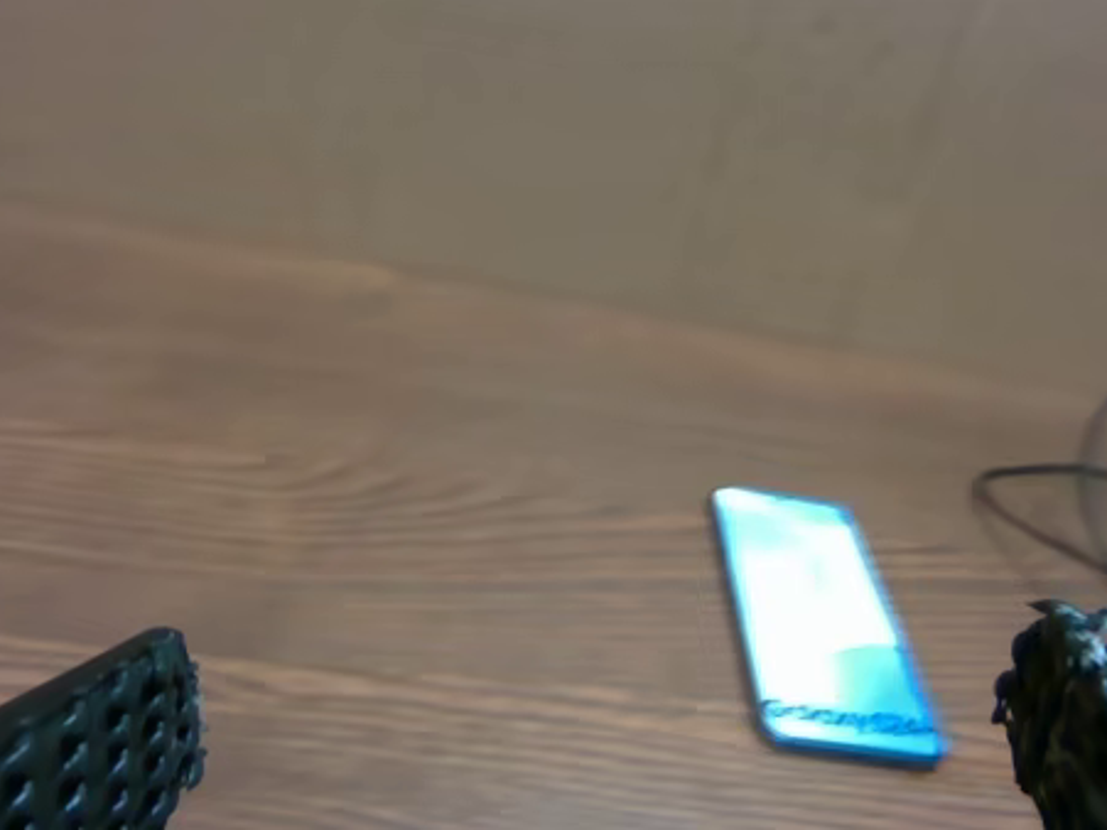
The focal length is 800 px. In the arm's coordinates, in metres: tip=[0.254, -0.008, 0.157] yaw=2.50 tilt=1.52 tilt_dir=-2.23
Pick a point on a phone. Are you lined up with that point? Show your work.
Phone: pixel (843, 703)
Spot straight below the gripper: below the picture
Error right in the picture ≈ 0.147 m
Error up in the picture ≈ 0.151 m
Picture right, in the arm's axes = (cos(yaw), sin(yaw)) = (cos(2.50), sin(2.50)) = (-0.801, 0.598)
Picture up, in the arm's axes = (-sin(yaw), cos(yaw)) = (-0.598, -0.801)
Move = error right * picture right + error up * picture up = 0.147 * (-0.801, 0.598) + 0.151 * (-0.598, -0.801) = (-0.208, -0.033) m
Goal = tip + move = (0.254, -0.008) + (-0.208, -0.033) = (0.046, -0.041) m
Length of the move = sqrt((-0.208)^2 + (-0.033)^2) = 0.211 m
Lined up (within 0.02 m)? 0.211 >= 0.02, so no
